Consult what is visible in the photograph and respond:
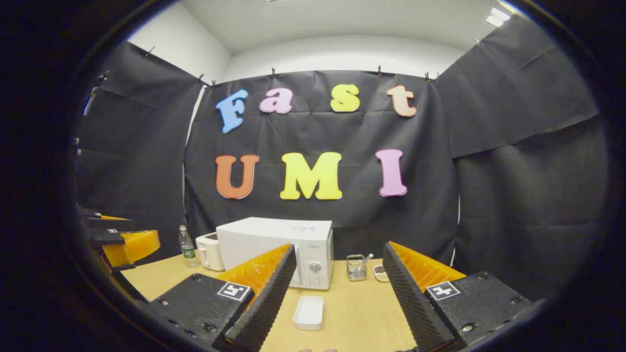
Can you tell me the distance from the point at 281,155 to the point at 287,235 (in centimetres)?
65.8

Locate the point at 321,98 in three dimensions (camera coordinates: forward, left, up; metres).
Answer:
(1.153, -0.049, 0.612)

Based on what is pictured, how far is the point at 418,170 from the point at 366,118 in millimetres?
500

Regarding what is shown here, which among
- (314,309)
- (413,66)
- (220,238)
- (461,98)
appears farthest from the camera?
(413,66)

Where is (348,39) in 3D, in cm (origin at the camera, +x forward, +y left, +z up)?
(162.8, -37.1, 194.5)

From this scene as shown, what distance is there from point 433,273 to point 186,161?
151.0 cm

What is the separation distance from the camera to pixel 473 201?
2.296ft

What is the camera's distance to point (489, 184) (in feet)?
1.95

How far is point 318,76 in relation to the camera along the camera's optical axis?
1.19 m

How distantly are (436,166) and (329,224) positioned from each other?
29.89 inches

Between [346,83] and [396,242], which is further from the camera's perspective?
[346,83]

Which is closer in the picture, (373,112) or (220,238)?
(220,238)

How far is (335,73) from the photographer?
3.860 feet

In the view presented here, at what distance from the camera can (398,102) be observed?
3.410ft

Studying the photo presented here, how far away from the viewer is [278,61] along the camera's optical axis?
5.615ft

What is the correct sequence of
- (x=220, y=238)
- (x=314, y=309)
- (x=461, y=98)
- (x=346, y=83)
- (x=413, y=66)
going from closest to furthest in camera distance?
(x=314, y=309)
(x=220, y=238)
(x=461, y=98)
(x=346, y=83)
(x=413, y=66)

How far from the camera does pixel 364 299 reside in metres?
0.45

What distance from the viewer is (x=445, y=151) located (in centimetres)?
90.9

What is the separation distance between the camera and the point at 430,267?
0.08m

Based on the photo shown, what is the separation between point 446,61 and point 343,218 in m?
2.44

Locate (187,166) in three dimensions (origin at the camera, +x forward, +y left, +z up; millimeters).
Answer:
(1132, 954, 78)

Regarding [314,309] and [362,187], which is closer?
[314,309]

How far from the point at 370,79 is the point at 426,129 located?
0.60 meters
